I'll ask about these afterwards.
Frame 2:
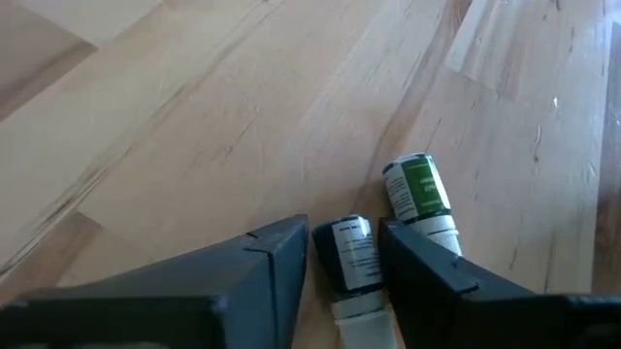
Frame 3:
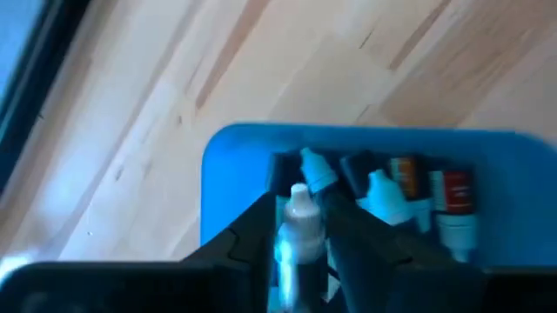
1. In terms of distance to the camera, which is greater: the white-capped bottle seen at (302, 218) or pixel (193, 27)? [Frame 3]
Pixel (193, 27).
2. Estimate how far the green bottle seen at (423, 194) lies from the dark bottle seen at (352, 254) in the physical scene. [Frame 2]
About 3.0 cm.
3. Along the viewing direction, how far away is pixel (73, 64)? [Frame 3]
About 23.7 cm.
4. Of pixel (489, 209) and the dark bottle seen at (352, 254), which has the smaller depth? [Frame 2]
The dark bottle seen at (352, 254).
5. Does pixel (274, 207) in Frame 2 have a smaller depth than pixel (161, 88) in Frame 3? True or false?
True.
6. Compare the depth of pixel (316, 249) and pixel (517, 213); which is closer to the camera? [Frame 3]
Pixel (316, 249).
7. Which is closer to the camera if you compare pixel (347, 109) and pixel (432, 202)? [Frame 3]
Pixel (432, 202).
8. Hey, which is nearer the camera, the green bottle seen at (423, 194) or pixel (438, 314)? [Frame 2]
Pixel (438, 314).
